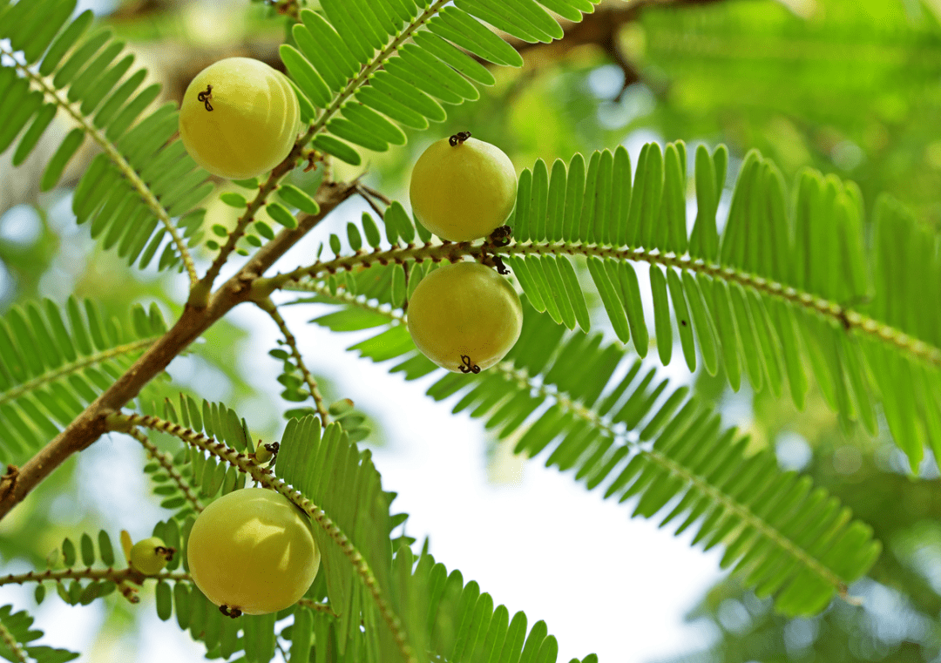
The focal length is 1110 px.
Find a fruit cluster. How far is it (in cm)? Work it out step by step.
Pixel: (463, 290)
Endpoints: (461, 131), (465, 372)
Span in pixels = √((465 − 461)² + (372 − 131)²) = 241 px
Real span ≈ 4.6 cm
Distance from the camera = focal length × real span / span in pixels = 1110 × 4.6 / 241 = 21.2 cm
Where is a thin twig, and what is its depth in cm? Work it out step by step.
Pixel: (296, 356)
Endpoints: (266, 297), (328, 422)
Span in pixels = √((328 − 266)² + (422 − 297)²) = 140 px
Real span ≈ 3.1 cm
Distance from the camera = focal length × real span / span in pixels = 1110 × 3.1 / 140 = 24.6 cm
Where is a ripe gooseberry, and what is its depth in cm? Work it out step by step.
Pixel: (252, 552)
Endpoints: (189, 536), (318, 568)
Span in pixels = √((318 − 189)² + (568 − 536)²) = 133 px
Real span ≈ 2.4 cm
Distance from the camera = focal length × real span / span in pixels = 1110 × 2.4 / 133 = 20.0 cm
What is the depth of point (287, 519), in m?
0.202
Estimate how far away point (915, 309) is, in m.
0.224
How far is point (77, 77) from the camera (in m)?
0.270
